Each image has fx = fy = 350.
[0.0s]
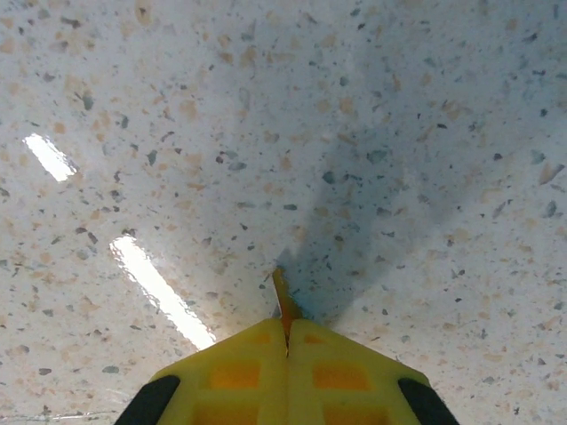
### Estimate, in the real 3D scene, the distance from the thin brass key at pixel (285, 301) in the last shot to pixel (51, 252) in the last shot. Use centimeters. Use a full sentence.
distance from the thin brass key at pixel (285, 301) in the last shot to pixel (51, 252) in the last shot is roughly 6.0 cm

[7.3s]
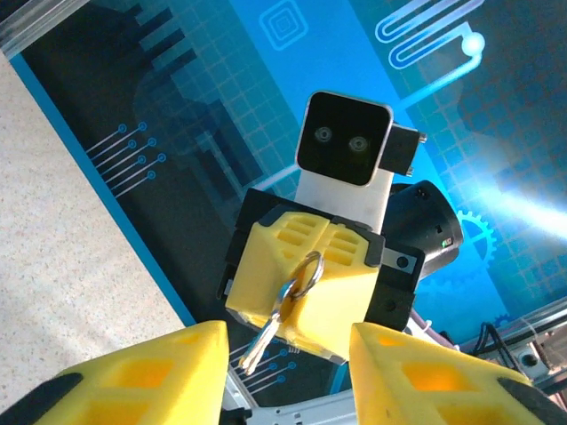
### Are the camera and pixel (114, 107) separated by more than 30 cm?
yes

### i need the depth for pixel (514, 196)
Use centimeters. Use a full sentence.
The camera sees pixel (514, 196) at a depth of 68.0 cm.

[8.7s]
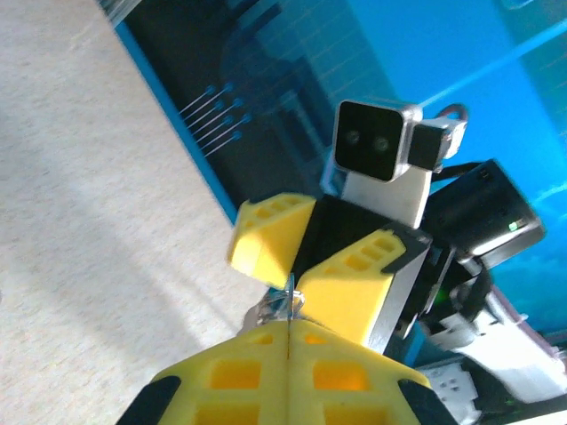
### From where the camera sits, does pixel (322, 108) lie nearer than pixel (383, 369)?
no

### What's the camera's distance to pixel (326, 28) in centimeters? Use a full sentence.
Measured from the camera, pixel (326, 28) is 63.4 cm away.

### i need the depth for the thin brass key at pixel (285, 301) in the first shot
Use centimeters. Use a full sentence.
The depth of the thin brass key at pixel (285, 301) in the first shot is 9.0 cm.

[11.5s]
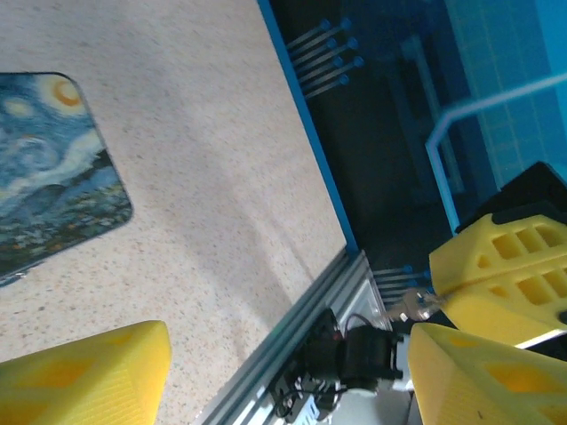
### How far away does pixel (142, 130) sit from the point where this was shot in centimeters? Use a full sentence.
Pixel (142, 130) is at a depth of 40.3 cm.

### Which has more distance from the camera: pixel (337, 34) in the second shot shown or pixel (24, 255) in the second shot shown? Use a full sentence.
Between pixel (24, 255) in the second shot shown and pixel (337, 34) in the second shot shown, the object deeper in the scene is pixel (337, 34) in the second shot shown.

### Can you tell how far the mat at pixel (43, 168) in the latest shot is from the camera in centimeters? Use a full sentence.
From where the picture was taken, the mat at pixel (43, 168) in the latest shot is about 24.4 cm away.

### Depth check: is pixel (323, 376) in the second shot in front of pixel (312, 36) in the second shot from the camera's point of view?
no

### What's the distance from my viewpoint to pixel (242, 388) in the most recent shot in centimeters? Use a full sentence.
Looking through the camera, pixel (242, 388) in the most recent shot is about 44.1 cm away.

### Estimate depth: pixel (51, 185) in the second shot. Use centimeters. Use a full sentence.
In camera coordinates, pixel (51, 185) in the second shot has a depth of 57.4 cm.

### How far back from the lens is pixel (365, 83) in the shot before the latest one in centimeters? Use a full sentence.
Seen from the camera, pixel (365, 83) in the shot before the latest one lies at a depth of 64.1 cm.

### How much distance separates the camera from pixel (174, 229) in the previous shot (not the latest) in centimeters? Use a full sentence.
Measured from the camera, pixel (174, 229) in the previous shot (not the latest) is 58.6 cm away.

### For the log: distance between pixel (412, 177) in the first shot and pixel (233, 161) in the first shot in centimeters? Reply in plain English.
Straight-line distance, pixel (412, 177) in the first shot to pixel (233, 161) in the first shot: 4.2 cm.

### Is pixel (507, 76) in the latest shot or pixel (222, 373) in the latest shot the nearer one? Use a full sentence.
When pixel (507, 76) in the latest shot and pixel (222, 373) in the latest shot are compared by distance to the camera, the closer is pixel (222, 373) in the latest shot.

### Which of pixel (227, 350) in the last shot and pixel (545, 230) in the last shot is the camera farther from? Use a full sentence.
Of pixel (227, 350) in the last shot and pixel (545, 230) in the last shot, the camera is farther from pixel (227, 350) in the last shot.

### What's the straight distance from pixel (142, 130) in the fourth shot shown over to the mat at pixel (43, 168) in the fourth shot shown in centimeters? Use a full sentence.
The straight-line distance between pixel (142, 130) in the fourth shot shown and the mat at pixel (43, 168) in the fourth shot shown is 17.2 cm.

